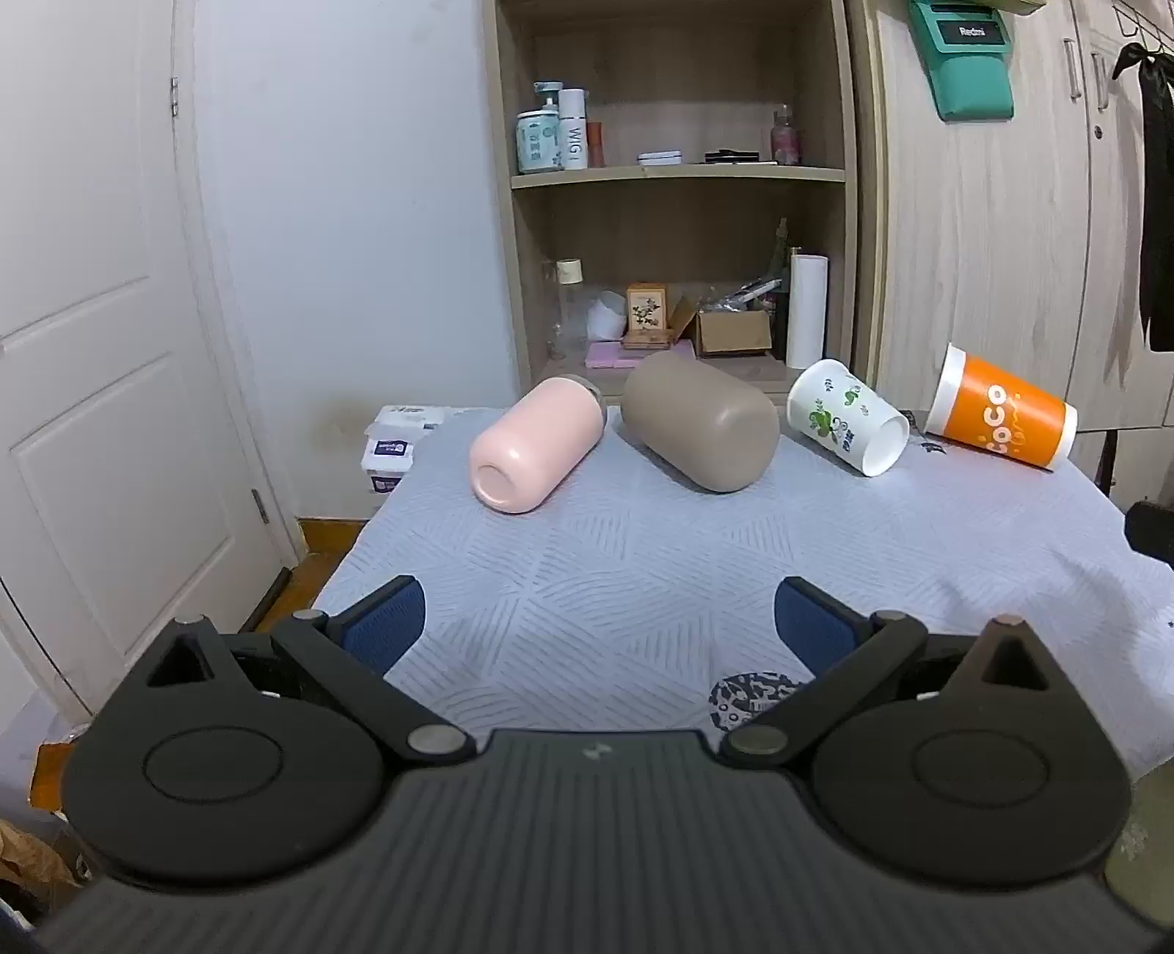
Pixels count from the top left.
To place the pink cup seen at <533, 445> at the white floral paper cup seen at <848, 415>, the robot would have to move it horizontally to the right in the image.
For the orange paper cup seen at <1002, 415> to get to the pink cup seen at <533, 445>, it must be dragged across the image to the left.
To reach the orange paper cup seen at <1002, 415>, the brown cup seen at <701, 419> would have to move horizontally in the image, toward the right.
